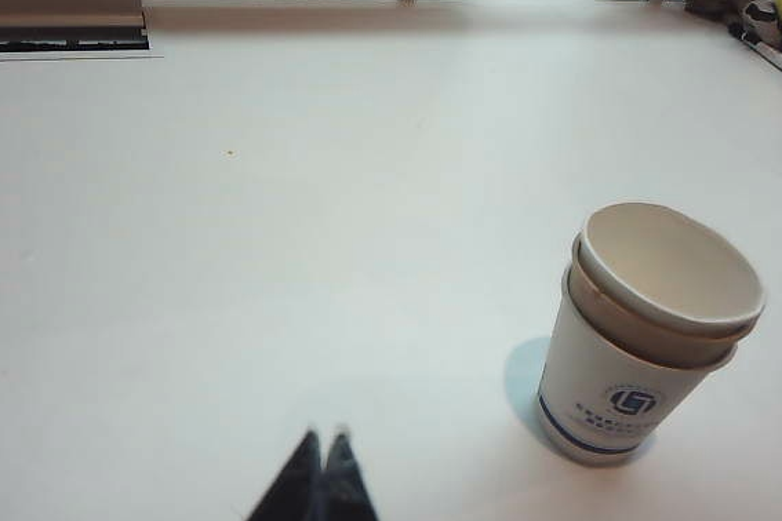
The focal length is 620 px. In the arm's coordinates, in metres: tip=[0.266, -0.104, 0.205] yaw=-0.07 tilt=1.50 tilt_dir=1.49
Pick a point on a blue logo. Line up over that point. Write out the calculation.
Blue logo: at (629, 401)
Spot straight below the gripper: below the picture
Error right in the picture ≈ 0.124 m
Error up in the picture ≈ 0.122 m
Picture right, in the arm's axes = (cos(yaw), sin(yaw)) = (cos(-0.07), sin(-0.07)) = (0.998, -0.070)
Picture up, in the arm's axes = (-sin(yaw), cos(yaw)) = (0.070, 0.998)
Move = error right · picture right + error up · picture up = 0.124 · (0.998, -0.070) + 0.122 · (0.070, 0.998) = (0.132, 0.113) m
Goal = tip + move = (0.266, -0.104) + (0.132, 0.113) = (0.398, 0.009) m
Distance to move = √(0.132² + 0.113²) = 0.174 m
Lined up already (within 0.02 m)? 0.174 ≥ 0.02, so no
